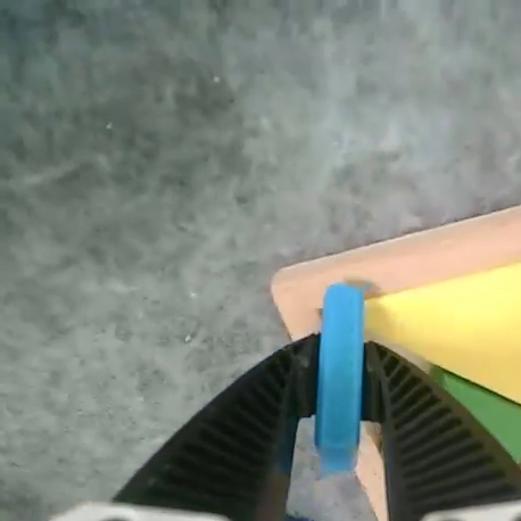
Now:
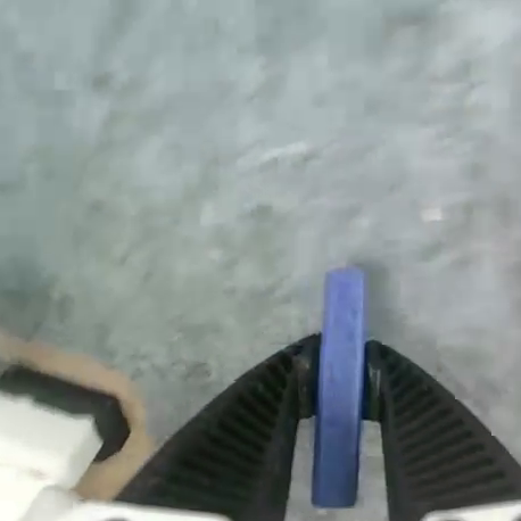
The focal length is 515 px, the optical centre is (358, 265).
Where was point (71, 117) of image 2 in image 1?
[36, 419]
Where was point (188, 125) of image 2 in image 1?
[107, 422]
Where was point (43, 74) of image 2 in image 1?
[16, 400]
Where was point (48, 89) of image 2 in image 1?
[20, 406]
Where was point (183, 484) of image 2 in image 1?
on the gripper
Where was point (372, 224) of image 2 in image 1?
hidden
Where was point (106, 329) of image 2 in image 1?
hidden
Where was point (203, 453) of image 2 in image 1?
on the gripper
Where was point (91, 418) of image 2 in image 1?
out of view
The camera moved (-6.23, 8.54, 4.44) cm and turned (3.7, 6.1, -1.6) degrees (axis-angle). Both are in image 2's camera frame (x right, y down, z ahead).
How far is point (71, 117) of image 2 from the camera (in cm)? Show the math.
Match in image 1: (36, 419)
Lens distortion: small
Without the rotation = (36, 419) rotated by (-3.7, -6.1, 1.6) degrees = (-60, 459)
Disparity in y = 459 - 117 = 342 px
Pixels from centre = 459 - 265 = 194 px
Depth = (focal length · move down - pixels from centre · move ahead) / disparity = (515 · 8.54 - 194 · 4.44) / 342 = (4398.1 - 861.36) / 342 = 3536.74 / 342 = 10.3 cm
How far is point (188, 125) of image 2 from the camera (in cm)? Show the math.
Match in image 1: (107, 422)
Lens distortion: small
Without the rotation = (107, 422) rotated by (-3.7, -6.1, 1.6) degrees = (23, 462)
Disparity in y = 462 - 125 = 337 px
Pixels from centre = 462 - 265 = 197 px
Depth = (focal length · move down - pixels from centre · move ahead) / disparity = (515 · 8.54 - 197 · 4.44) / 337 = (4398.1 - 874.68) / 337 = 3523.42 / 337 = 10.5 cm
